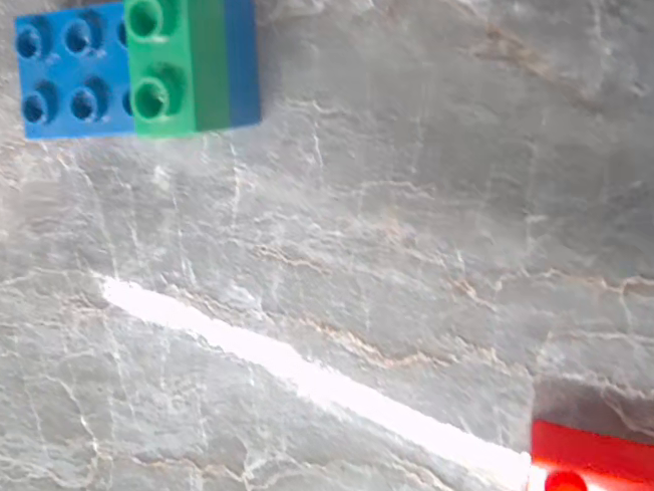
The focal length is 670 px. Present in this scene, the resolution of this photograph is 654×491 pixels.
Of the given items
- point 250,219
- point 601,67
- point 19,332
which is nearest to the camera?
point 601,67

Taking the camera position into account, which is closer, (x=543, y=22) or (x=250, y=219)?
(x=543, y=22)

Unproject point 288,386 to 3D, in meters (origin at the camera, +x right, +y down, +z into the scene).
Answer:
(-0.012, 0.035, 0.191)

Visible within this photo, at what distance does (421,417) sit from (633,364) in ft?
0.163

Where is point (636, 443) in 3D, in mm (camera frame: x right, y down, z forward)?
(68, 41, 168)

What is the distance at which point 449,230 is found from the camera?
17.0 cm

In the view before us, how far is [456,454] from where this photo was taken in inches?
7.16

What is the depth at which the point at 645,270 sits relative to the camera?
0.529ft

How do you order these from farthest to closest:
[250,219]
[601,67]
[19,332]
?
[19,332], [250,219], [601,67]

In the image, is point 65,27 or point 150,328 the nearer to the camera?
point 65,27

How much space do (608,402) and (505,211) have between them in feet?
0.153

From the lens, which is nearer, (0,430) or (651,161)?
(651,161)

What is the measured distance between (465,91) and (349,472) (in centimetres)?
9.8

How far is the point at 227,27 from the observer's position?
15.7cm

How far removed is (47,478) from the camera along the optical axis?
0.223m

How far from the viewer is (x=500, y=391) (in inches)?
6.91

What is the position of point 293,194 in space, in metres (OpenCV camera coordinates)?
(-0.010, -0.013, 0.179)

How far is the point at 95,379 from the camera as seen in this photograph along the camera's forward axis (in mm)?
209

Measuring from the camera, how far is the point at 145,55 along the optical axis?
5.54 inches

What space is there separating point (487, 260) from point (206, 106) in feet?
0.247

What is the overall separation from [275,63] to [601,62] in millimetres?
75

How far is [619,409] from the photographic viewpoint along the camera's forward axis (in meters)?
0.169
